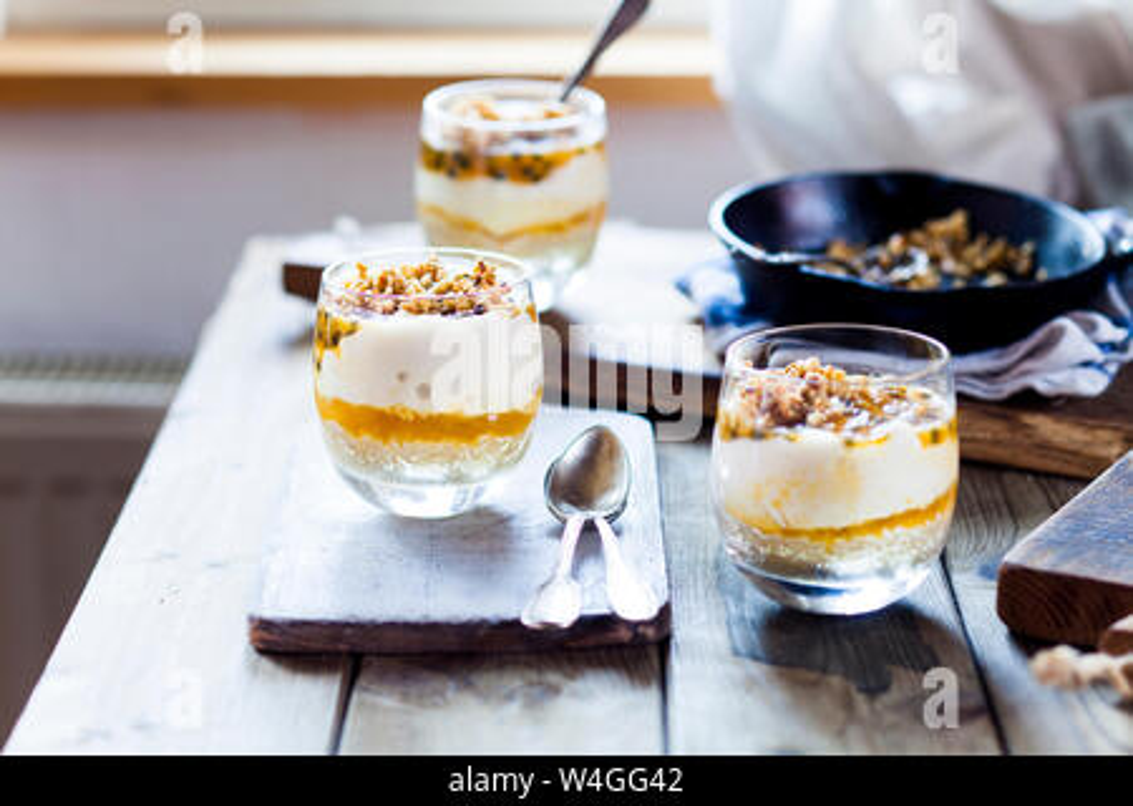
The distance between the lens and the glass of layered dessert at pixel [837, 462] is 79 centimetres.
Along the camera's viewing axis, the cast iron skillet is 112 centimetres out.
The scene depth at the spot at pixel [132, 603] is 85 centimetres.
Comparing how far the wooden plank at pixel [451, 557] and the spot at pixel [134, 76] are from the camera, the nearer is the wooden plank at pixel [451, 557].
The spot at pixel [190, 555] sits 88 centimetres from the camera.
Measured from the camera, the spot at pixel [527, 159] is 105 centimetres away.
The cast iron skillet at pixel [892, 212] and the wooden plank at pixel [451, 557] sit about 36 centimetres from each other.
